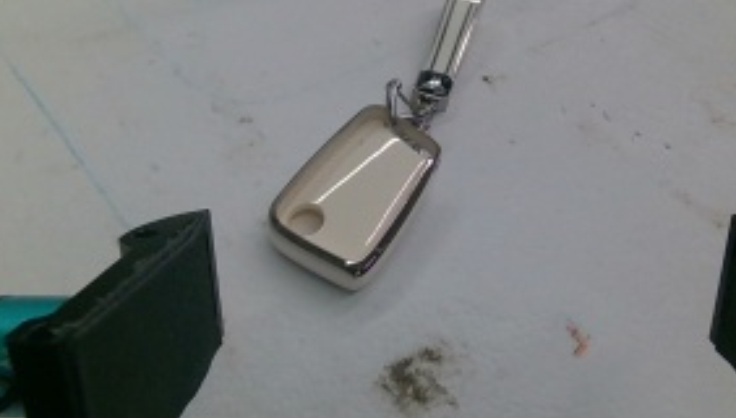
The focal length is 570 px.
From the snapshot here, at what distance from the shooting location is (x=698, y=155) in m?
0.247

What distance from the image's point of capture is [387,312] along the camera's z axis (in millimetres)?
182

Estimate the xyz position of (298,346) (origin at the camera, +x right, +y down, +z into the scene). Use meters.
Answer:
(-0.020, 0.041, 0.172)

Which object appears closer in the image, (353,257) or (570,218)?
(353,257)

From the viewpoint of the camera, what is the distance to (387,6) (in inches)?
11.98

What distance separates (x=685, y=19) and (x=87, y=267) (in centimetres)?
34.3

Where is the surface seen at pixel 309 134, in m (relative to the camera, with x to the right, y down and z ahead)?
(-0.023, -0.030, 0.234)

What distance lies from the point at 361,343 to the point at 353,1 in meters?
0.201

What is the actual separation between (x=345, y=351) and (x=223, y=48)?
0.533 ft

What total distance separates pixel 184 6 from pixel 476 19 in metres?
0.150

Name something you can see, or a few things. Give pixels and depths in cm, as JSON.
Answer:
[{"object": "key fob", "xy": [356, 197], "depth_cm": 19.2}]

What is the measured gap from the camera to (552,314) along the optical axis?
0.610ft

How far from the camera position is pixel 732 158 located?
0.812 feet

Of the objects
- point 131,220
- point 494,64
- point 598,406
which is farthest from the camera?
point 494,64

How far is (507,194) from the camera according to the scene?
221 mm

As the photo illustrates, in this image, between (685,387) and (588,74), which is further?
(588,74)

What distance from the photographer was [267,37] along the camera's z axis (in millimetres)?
276

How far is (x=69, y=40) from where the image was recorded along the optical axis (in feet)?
0.856
